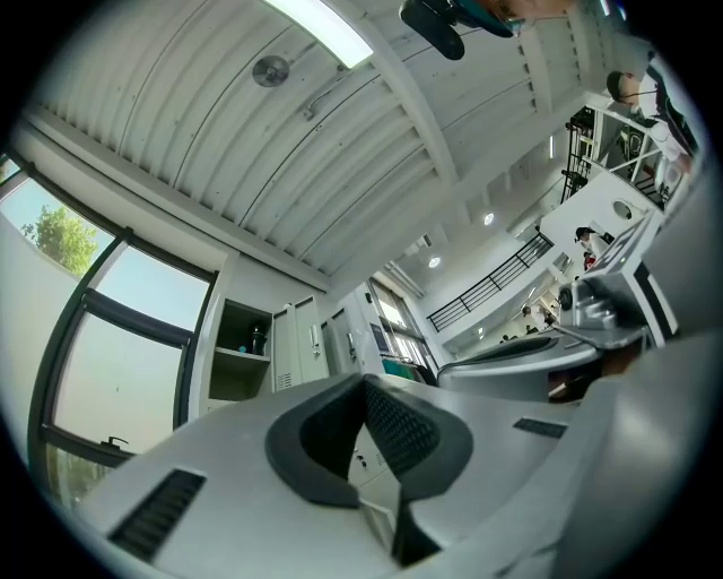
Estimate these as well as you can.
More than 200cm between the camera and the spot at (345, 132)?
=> No
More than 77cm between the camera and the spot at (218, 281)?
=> Yes
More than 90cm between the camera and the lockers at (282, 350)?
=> No
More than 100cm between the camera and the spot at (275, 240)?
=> Yes
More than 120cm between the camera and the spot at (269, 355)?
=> No
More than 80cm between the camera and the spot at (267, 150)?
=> Yes
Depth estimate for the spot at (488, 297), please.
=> Approximately 549.9cm
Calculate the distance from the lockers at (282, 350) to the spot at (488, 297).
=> Approximately 707.4cm
